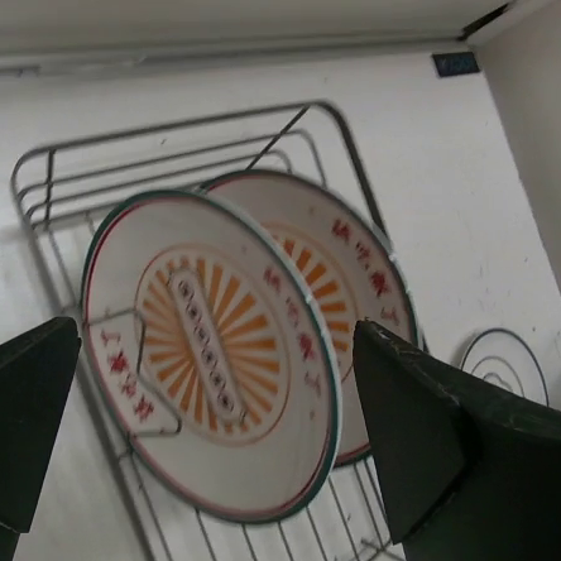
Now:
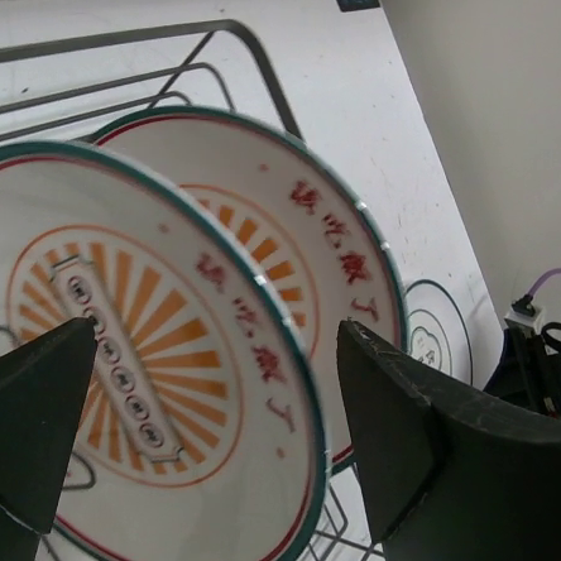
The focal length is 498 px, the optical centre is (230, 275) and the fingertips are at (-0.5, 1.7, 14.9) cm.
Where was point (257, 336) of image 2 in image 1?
[299, 326]
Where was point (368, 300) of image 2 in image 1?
[391, 308]
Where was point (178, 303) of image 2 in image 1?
[251, 302]
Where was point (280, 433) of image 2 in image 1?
[312, 398]
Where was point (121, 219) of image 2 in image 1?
[217, 241]
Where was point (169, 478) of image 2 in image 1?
[235, 436]
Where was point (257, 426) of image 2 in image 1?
[298, 394]
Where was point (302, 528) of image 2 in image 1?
[319, 472]
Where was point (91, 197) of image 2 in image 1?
[199, 226]
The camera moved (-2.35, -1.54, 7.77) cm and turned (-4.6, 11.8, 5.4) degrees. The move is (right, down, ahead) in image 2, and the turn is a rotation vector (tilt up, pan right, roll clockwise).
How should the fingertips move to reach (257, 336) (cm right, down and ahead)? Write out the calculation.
In image 1: (299, 326)
Lens distortion: small
With the camera's turn undone = (299, 326) rotated by (4.6, -11.8, -5.4) degrees = (199, 284)
Parallax in x = 199 - 257 = -58 px
Pixels from centre = 199 - 230 = -31 px
Depth = (focal length * move right - pixels from centre * move ahead) / parallax = (498 * (-2.35) - (-31) * 7.77) / (-58) = (-1170.3 - (-240.87)) / (-58) = -929.43 / (-58) = 16.0 cm
Right of the camera = (x - centre x) * depth / focal length = (257 - 230) * 16.0 / 498 = 0.9 cm
Down from the camera = (y - centre y) * depth / focal length = (336 - 275) * 16.0 / 498 = 2.0 cm
Offset = (right, down, depth) - fingertips = (0.9, 2.0, 16.0) - (-0.5, 1.7, 14.9) = (1.4, 0.3, 1.1) cm
Would the fingertips close on that exact spot? maybe
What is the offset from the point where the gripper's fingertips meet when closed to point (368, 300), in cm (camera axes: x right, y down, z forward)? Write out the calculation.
In image 1: (391, 308)
Lens distortion: small
With the camera's turn undone = (391, 308) rotated by (4.6, -11.8, -5.4) degrees = (284, 257)
Parallax in x = 284 - 368 = -84 px
Pixels from centre = 284 - 230 = 54 px
Depth = (focal length * move right - pixels from centre * move ahead) / parallax = (498 * (-2.35) - 54 * 7.77) / (-84) = (-1170.3 - 419.58) / (-84) = -1589.88 / (-84) = 18.9 cm
Right of the camera = (x - centre x) * depth / focal length = (368 - 230) * 18.9 / 498 = 5.2 cm
Down from the camera = (y - centre y) * depth / focal length = (300 - 275) * 18.9 / 498 = 0.9 cm
Offset = (right, down, depth) - fingertips = (5.2, 0.9, 18.9) - (-0.5, 1.7, 14.9) = (5.7, -0.8, 4.0) cm
Would the fingertips close on that exact spot? no
